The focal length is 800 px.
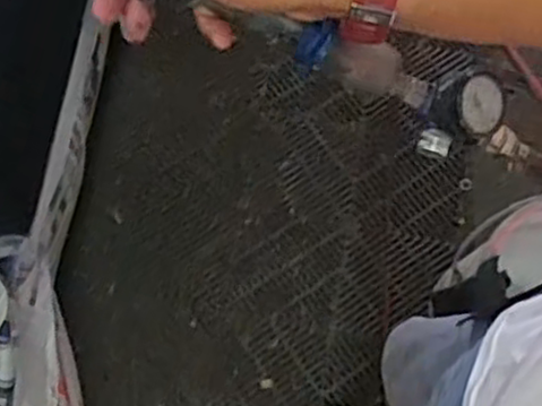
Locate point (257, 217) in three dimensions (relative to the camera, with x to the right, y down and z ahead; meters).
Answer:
(-0.026, 0.028, 1.518)

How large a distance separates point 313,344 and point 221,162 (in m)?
0.380

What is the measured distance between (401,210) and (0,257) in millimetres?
836

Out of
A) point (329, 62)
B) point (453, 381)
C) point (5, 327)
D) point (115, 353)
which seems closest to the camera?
point (329, 62)

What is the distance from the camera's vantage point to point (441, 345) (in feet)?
2.658

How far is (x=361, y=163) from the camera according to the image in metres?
1.518

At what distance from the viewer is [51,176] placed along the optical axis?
1151 mm

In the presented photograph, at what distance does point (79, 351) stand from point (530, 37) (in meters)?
1.111

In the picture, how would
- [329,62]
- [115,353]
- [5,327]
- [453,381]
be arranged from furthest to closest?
[115,353]
[5,327]
[453,381]
[329,62]

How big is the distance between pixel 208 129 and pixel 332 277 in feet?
1.189

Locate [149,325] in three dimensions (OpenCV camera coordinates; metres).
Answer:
(-0.219, 0.221, 1.437)

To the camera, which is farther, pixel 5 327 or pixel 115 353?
pixel 115 353

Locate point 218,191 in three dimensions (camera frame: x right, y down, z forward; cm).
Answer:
(-9.8, -2.1, 151.0)

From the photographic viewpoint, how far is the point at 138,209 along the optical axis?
1472 mm

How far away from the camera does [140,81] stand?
1456 mm

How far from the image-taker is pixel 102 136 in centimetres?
144.7

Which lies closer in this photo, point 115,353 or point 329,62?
point 329,62

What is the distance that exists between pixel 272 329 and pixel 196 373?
0.533 ft

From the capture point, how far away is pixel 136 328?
1425mm

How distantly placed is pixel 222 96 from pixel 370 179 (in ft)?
1.048

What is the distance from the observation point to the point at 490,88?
0.494 metres

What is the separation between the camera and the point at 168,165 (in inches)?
58.70

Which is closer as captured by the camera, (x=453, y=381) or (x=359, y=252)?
(x=453, y=381)
